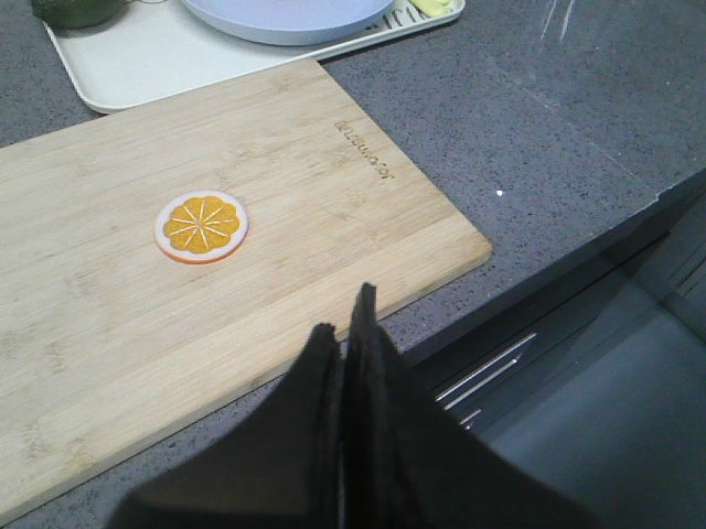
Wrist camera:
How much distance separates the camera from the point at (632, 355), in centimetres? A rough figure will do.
about 121 centimetres
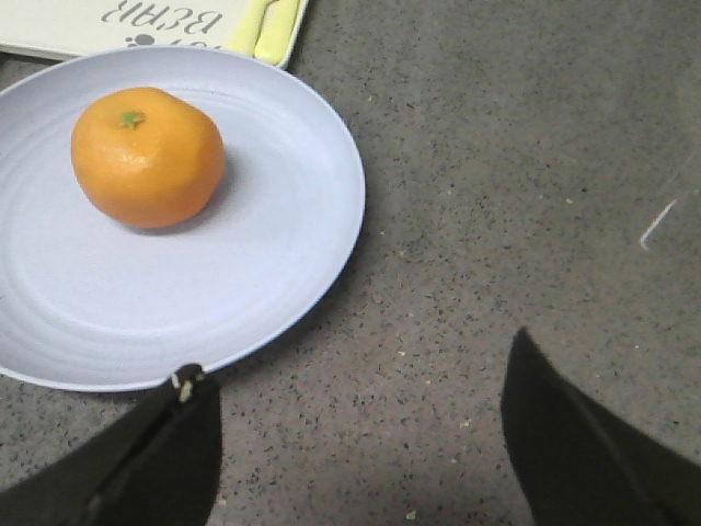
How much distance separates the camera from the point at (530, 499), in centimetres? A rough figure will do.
about 10 centimetres
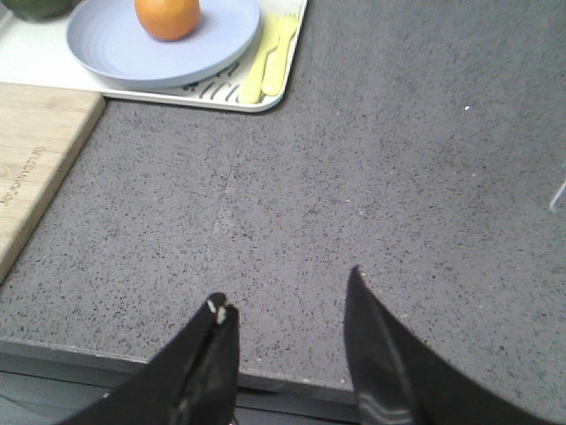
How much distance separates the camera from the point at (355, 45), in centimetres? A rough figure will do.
about 53 centimetres
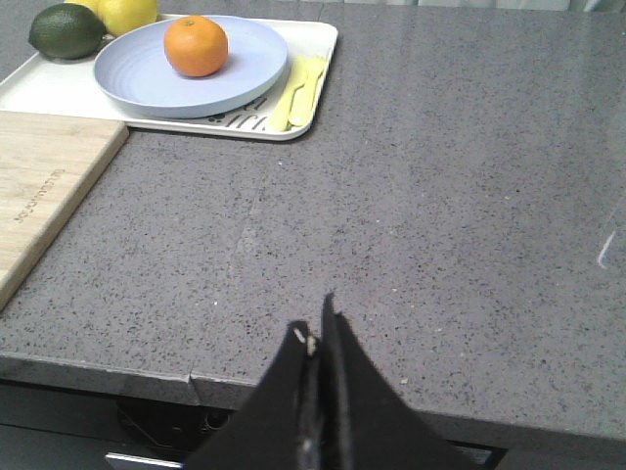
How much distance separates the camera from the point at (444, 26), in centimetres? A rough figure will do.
about 68 centimetres
